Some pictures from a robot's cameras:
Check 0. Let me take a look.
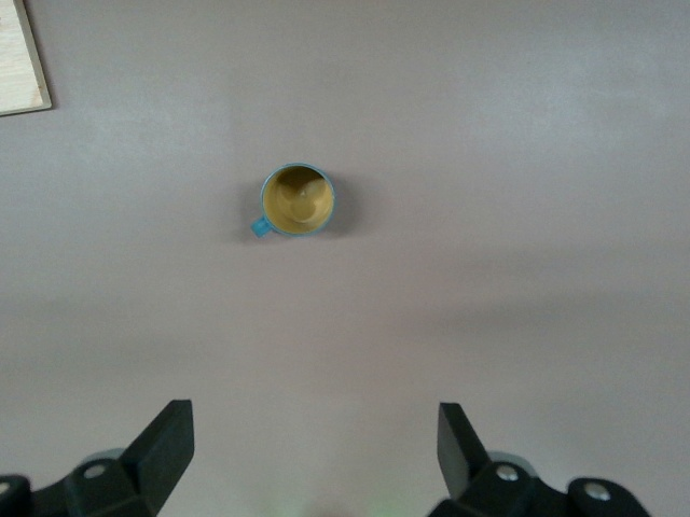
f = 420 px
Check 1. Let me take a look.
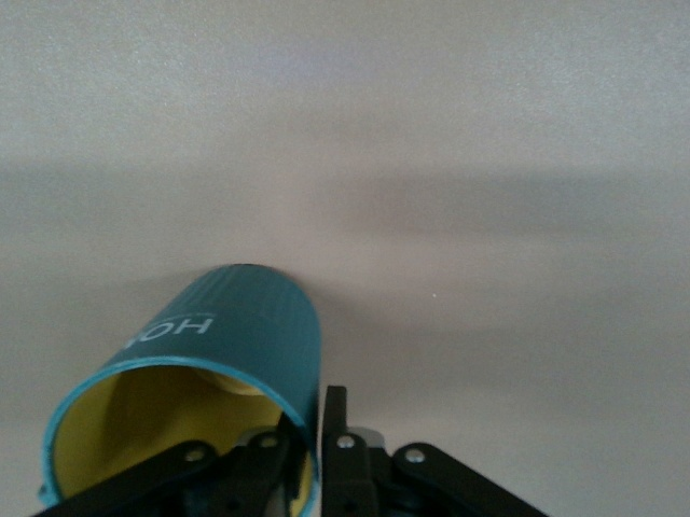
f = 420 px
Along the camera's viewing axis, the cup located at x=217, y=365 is 122 mm out.
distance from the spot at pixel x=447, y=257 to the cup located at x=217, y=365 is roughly 124 mm
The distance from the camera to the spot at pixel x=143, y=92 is 178 mm.
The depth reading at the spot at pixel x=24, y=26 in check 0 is 494 mm.
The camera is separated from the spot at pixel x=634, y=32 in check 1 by 176 mm.
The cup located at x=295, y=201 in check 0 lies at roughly 553 mm from the camera.
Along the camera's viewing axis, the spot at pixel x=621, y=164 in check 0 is 552 mm out.
